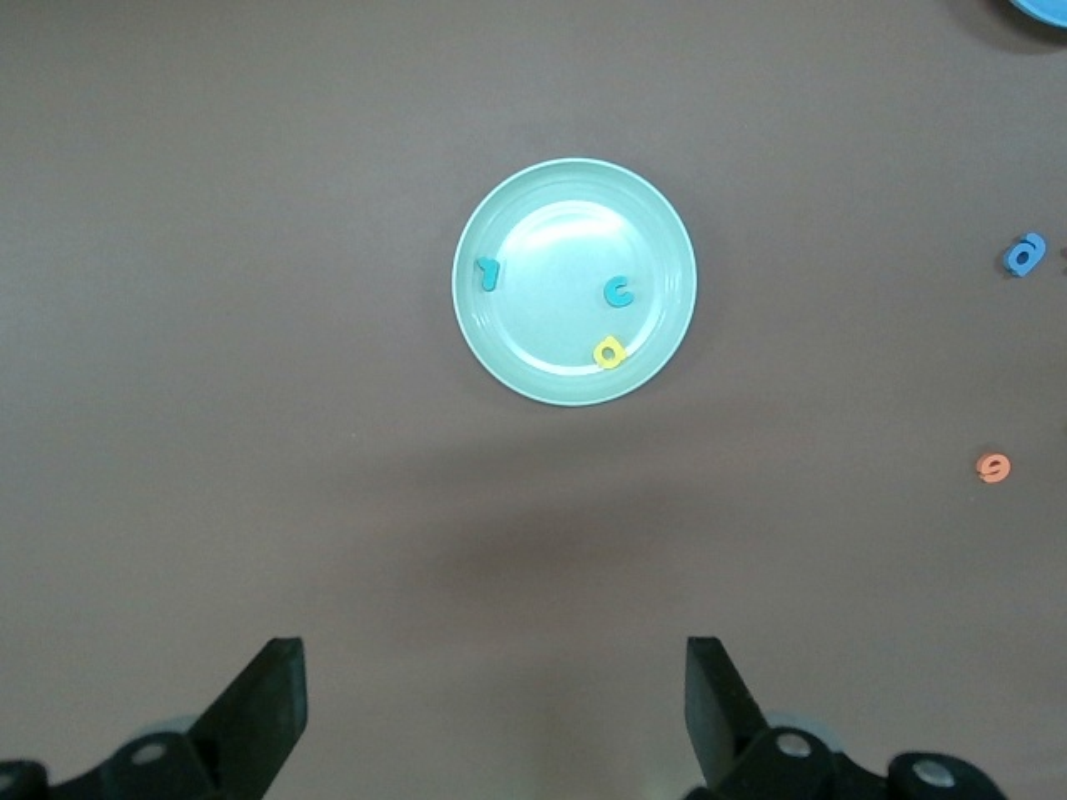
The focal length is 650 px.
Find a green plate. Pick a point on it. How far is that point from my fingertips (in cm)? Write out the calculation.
Where the fingertips would meet: pixel (498, 651), depth ≈ 16.4 cm
Green plate: pixel (576, 265), depth ≈ 53.9 cm
Forward = object depth - fingertip depth = 53.9 - 16.4 = 37.5 cm
Right of the fingertips ≈ 4.1 cm
Down from the fingertips ≈ -18.0 cm
Distance = √(forward² + right² + down²) = √(37.5² + 4.1² + (-18.0)²) = 41.8 cm
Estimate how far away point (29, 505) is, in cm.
57.8
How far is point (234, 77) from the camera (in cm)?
51.8
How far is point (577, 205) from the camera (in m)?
0.528
